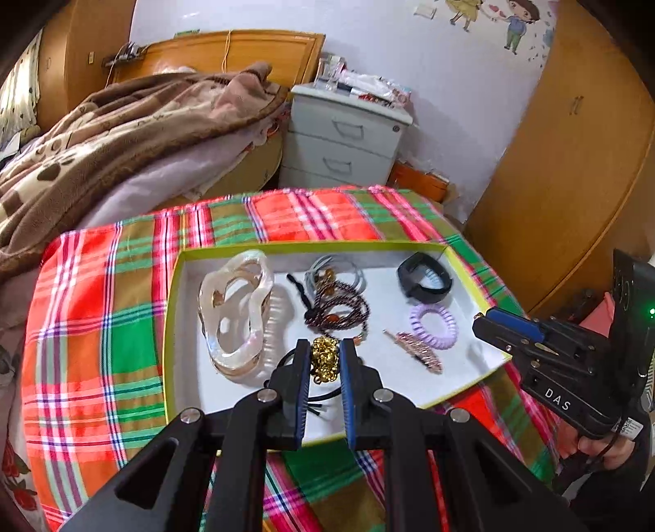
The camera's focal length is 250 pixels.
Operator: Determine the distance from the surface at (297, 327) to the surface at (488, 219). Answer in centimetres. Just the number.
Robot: 127.4
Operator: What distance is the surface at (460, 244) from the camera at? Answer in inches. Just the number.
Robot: 13.0
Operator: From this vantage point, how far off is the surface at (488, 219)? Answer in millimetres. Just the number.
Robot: 1063
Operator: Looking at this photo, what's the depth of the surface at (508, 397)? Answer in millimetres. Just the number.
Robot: 187
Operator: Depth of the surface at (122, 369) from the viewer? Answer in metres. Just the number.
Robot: 0.134
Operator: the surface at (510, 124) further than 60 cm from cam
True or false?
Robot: true
